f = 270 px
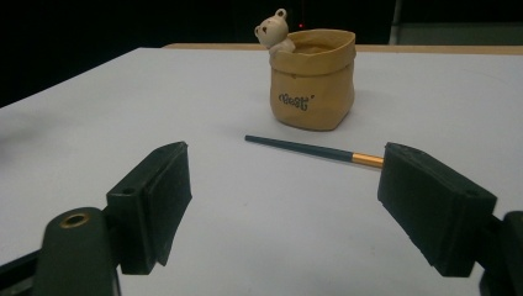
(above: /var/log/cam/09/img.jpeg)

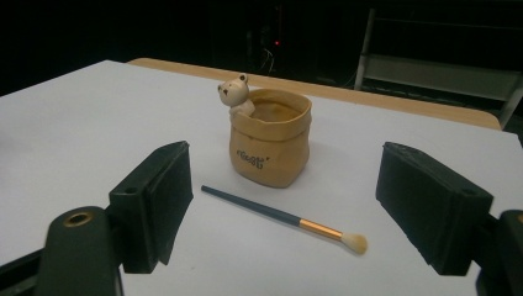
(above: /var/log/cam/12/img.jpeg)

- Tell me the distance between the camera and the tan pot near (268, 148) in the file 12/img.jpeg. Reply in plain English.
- The camera is 24.0 cm from the tan pot near (268, 148) in the file 12/img.jpeg.
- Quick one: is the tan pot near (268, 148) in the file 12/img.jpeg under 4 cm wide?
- no
